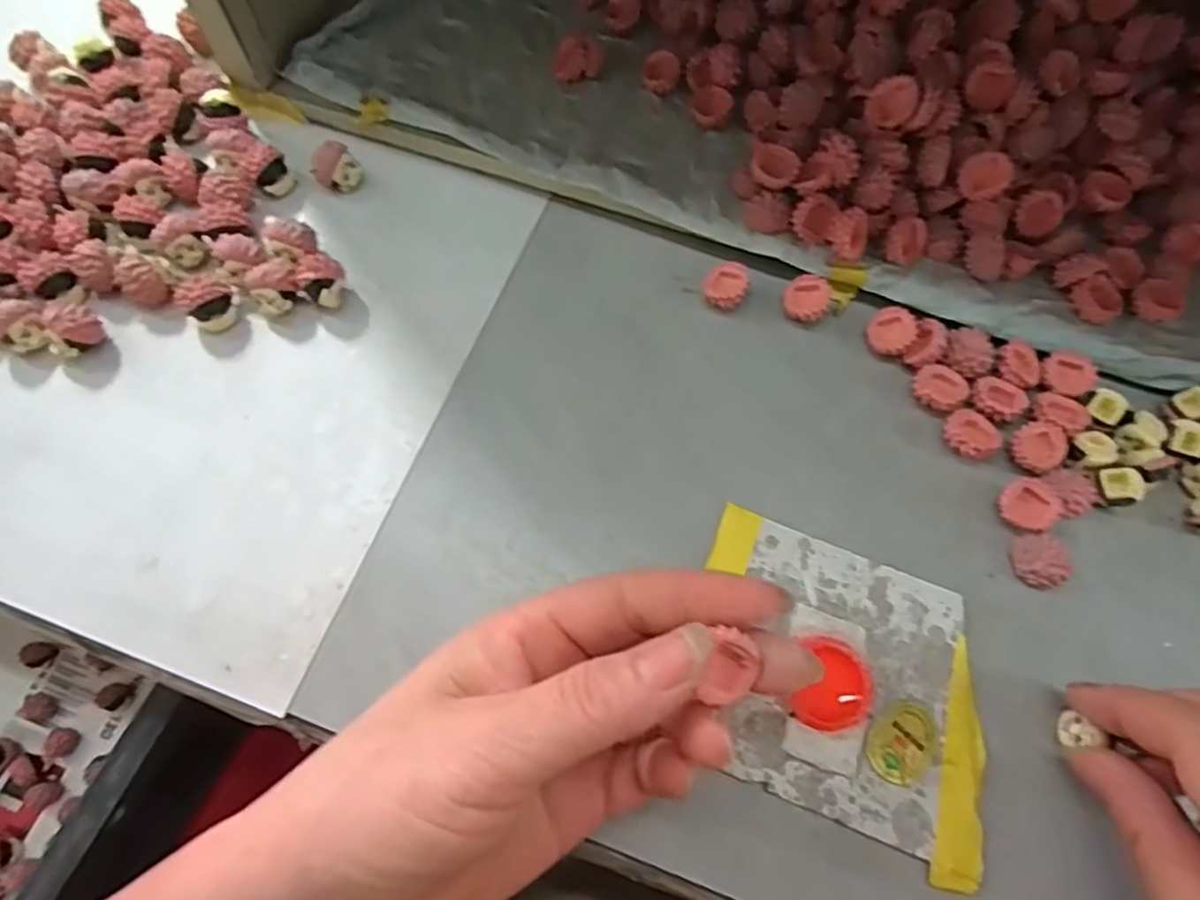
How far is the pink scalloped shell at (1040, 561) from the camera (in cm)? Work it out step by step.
Opposite edges: (1009, 560), (1072, 560)
Real size: about 2.3 cm
Size in pixels = 1072 - 1009 = 63 px
Focal length: about 670 px
Distance from the camera = focal length * real size / size in pixels = 670 * 2.3 / 63 = 24.5 cm
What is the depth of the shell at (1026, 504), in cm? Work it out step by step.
Opposite edges: (996, 504), (1063, 504)
Real size: about 2.5 cm
Size in pixels = 1063 - 996 = 67 px
Distance from the camera = focal length * real size / size in pixels = 670 * 2.5 / 67 = 25.0 cm
